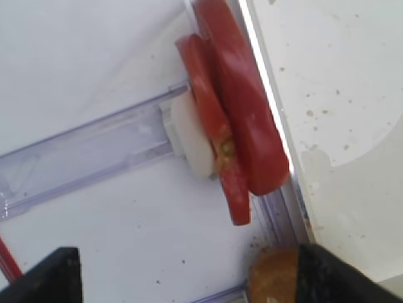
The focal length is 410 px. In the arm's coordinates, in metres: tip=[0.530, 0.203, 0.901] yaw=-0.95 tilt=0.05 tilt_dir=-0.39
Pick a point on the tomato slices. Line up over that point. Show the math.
Tomato slices: pixel (240, 141)
Where the gripper would land: (177, 154)
Gap right in the image ~ 0.025 m
Gap up in the image ~ 0.024 m
Image right, in the arm's axes = (cos(yaw), sin(yaw)) = (cos(-0.95), sin(-0.95)) = (0.582, -0.813)
Image up, in the arm's axes = (-sin(yaw), cos(yaw)) = (0.813, 0.582)
Move = gap right * image right + gap up * image up = 0.025 * (0.582, -0.813) + 0.024 * (0.813, 0.582) = (0.034, -0.006) m
New position = tip + move = (0.530, 0.203) + (0.034, -0.006) = (0.564, 0.197) m
Distance to move = sqrt(0.034**2 + (-0.006)**2) = 0.035 m
Already lined up (within 0.02 m)? 0.035 >= 0.02, so no
